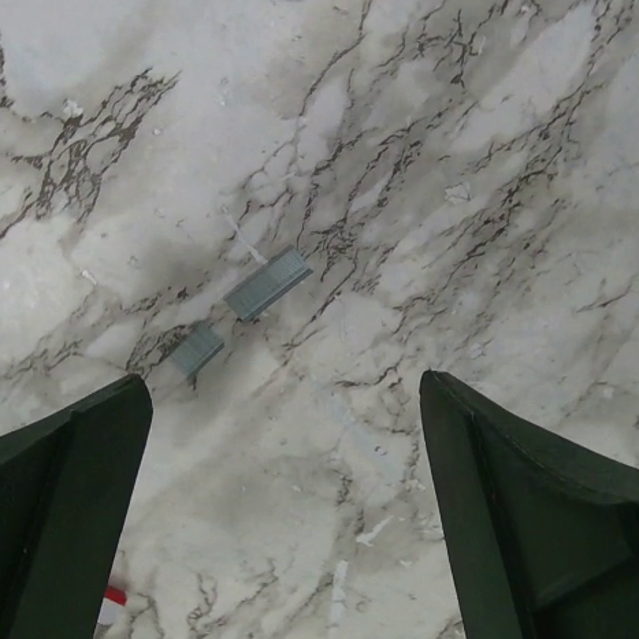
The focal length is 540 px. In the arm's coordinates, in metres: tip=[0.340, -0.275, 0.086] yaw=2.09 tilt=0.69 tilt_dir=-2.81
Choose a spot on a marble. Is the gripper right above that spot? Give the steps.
Marble: at (498, 166)
Going straight down, the gripper lands at: (264, 329)
Offset right in the picture ~ 0.097 m
Offset up in the picture ~ 0.064 m
Picture right, in the arm's axes = (cos(yaw), sin(yaw)) = (cos(2.09), sin(2.09)) = (-0.496, 0.868)
Picture up, in the arm's axes = (-sin(yaw), cos(yaw)) = (-0.868, -0.496)
Move = offset right * picture right + offset up * picture up = 0.097 * (-0.496, 0.868) + 0.064 * (-0.868, -0.496) = (-0.104, 0.052) m
Goal = tip + move = (0.340, -0.275) + (-0.104, 0.052) = (0.236, -0.223) m
Distance to move = sqrt((-0.104)**2 + 0.052**2) = 0.116 m
Lined up (within 0.02 m)? 0.116 >= 0.02, so no
